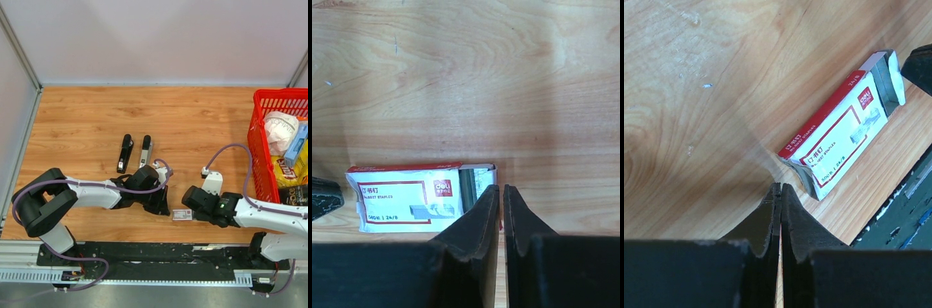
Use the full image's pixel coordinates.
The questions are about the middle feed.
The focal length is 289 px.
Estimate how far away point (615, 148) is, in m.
0.152
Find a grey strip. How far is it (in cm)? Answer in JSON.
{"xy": [468, 186], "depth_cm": 15.6}
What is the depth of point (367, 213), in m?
0.168
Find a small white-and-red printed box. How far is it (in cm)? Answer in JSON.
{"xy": [408, 200], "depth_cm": 16.1}
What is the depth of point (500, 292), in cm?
18.9
